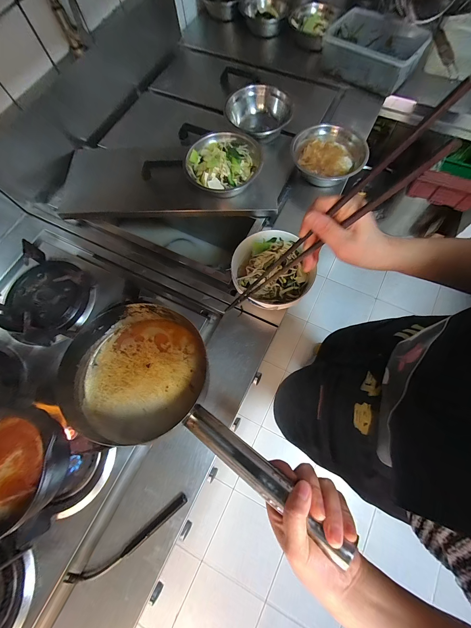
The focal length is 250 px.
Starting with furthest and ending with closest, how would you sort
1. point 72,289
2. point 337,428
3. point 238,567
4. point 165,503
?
point 238,567 > point 72,289 > point 165,503 > point 337,428

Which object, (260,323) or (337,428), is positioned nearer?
(337,428)

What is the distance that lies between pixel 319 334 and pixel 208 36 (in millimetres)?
1378

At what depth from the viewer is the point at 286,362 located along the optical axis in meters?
1.314

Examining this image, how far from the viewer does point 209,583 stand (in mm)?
1066

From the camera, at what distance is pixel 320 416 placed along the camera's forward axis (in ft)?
1.581

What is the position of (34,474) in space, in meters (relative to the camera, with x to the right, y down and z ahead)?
(-0.318, 0.256, 0.406)

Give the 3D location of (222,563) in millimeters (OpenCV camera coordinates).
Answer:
(-49, 1073, 1047)

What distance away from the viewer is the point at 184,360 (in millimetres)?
380

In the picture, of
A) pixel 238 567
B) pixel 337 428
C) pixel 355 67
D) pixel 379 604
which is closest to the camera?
pixel 379 604

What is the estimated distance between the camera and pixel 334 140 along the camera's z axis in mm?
690

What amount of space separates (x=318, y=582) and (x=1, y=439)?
510mm

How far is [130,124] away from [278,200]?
0.523 meters

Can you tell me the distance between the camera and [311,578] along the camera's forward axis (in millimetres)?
208

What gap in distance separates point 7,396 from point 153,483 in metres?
0.354

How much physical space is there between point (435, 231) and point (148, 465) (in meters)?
1.761

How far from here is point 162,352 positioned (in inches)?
15.16

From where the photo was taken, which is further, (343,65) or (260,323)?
(343,65)

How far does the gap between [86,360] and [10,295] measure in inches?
16.58

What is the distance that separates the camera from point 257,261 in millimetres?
529

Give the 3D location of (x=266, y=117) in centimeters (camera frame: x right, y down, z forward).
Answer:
(9.7, -57.8, 75.6)

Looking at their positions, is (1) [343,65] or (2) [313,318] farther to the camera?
(2) [313,318]

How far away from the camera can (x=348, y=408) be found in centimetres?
38.4
